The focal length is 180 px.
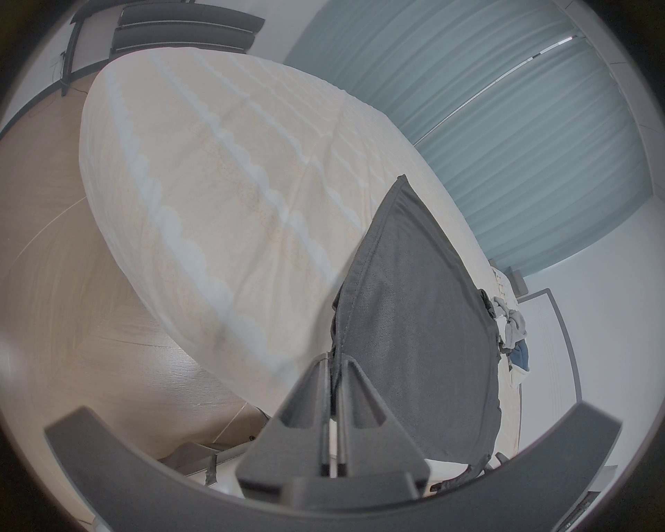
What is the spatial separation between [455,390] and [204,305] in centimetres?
28.7

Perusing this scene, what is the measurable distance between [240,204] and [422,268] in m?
0.227

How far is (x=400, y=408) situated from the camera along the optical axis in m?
0.118

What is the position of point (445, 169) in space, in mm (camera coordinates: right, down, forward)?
(959, -797, 1223)

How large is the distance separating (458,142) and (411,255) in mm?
1541

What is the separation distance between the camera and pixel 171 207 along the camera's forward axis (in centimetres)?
8.7

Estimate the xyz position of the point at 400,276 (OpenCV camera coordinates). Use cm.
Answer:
(7.7, 1.2, 19.0)

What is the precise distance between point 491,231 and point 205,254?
6.493 ft

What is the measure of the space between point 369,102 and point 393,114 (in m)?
0.243

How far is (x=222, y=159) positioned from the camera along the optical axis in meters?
0.116

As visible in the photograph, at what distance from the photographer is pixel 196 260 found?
8.9 centimetres

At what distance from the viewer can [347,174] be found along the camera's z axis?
0.735 ft

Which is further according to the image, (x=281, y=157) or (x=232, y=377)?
(x=281, y=157)

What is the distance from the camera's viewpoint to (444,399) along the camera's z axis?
0.154 metres

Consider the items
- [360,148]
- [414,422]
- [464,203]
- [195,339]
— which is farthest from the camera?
[464,203]

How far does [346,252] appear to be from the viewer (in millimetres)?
161

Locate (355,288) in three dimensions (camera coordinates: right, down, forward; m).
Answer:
(0.019, 0.018, 0.139)

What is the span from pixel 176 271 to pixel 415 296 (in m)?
0.220

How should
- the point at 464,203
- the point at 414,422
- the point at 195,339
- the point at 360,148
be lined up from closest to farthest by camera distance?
the point at 195,339, the point at 414,422, the point at 360,148, the point at 464,203

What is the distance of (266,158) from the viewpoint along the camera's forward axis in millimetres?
145

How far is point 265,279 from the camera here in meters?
0.107

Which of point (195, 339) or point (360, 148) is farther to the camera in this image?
point (360, 148)

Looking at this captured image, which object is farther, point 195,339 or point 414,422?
point 414,422
